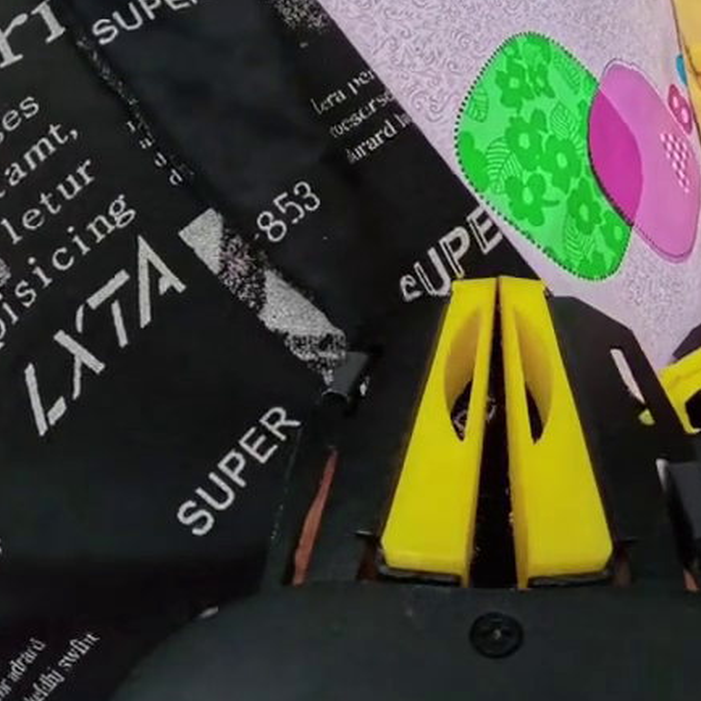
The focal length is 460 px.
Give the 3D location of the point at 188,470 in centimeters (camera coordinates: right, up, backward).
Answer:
(-5.1, -3.7, -13.8)

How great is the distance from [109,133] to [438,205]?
121mm

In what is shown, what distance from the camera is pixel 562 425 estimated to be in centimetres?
7.7

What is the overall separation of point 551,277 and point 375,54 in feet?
0.409

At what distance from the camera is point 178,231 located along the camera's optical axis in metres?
0.141

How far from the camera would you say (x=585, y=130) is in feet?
0.666

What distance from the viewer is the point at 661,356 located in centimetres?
21.5

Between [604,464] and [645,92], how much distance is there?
291 millimetres

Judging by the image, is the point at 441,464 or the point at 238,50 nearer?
the point at 441,464

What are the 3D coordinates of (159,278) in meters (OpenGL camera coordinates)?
(-0.060, 0.020, -0.138)

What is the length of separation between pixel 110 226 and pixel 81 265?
0.015m

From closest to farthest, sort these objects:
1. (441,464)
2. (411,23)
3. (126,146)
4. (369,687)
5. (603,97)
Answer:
(369,687), (441,464), (126,146), (411,23), (603,97)

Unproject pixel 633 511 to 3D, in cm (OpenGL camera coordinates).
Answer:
(4.3, -2.8, -6.1)

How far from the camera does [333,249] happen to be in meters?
0.151

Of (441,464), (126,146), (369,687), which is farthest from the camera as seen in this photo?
(126,146)

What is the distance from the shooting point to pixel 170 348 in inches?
5.47

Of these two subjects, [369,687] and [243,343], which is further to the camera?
[243,343]

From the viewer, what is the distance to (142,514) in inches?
5.22

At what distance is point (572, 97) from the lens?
0.202 meters

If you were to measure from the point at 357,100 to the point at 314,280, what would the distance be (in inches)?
2.79

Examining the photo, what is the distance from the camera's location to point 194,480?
0.455ft
